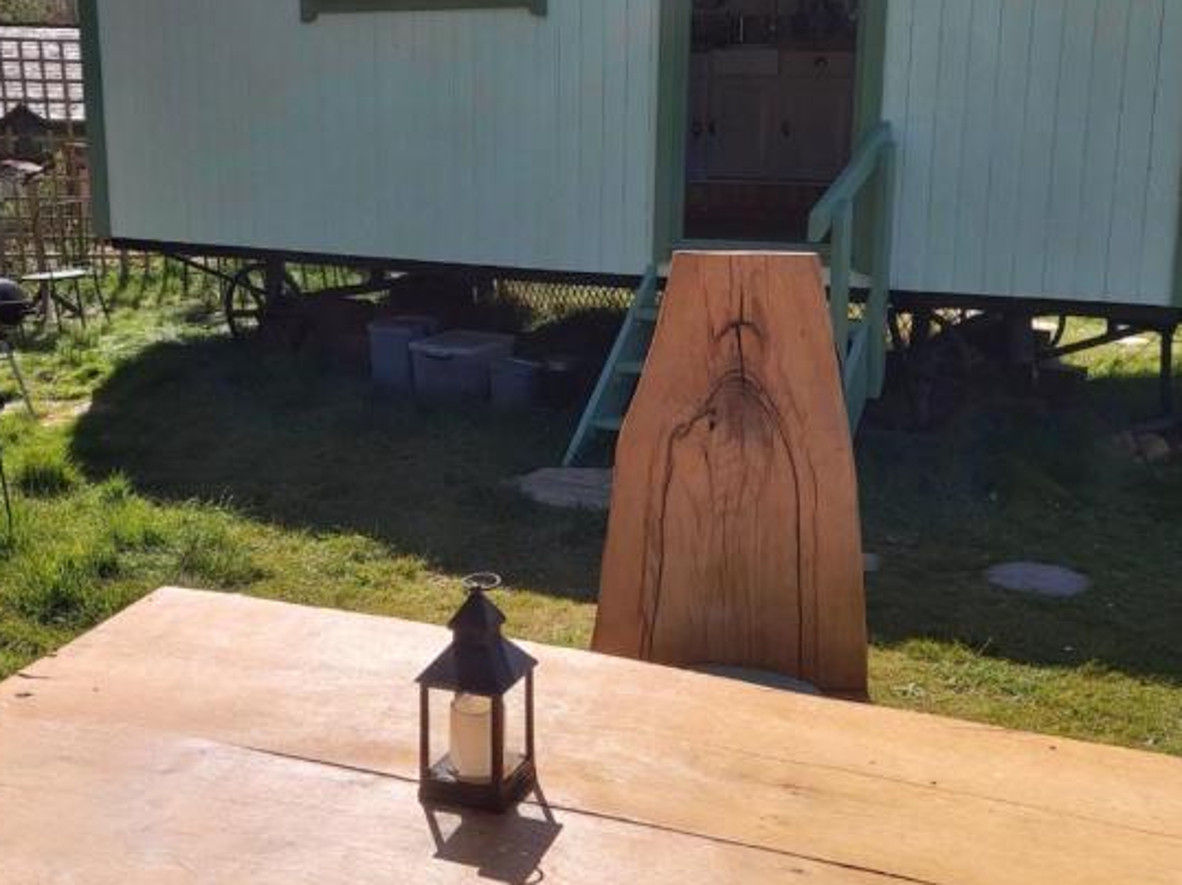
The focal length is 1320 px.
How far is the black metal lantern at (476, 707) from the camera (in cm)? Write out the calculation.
Opposite edges: (479, 574), (479, 810)
Actual size ≈ 27.3 cm
Size in pixels = 810 − 574 = 236 px
Distance = focal length × actual size / size in pixels = 1320 × 27.3 / 236 = 152.7 cm
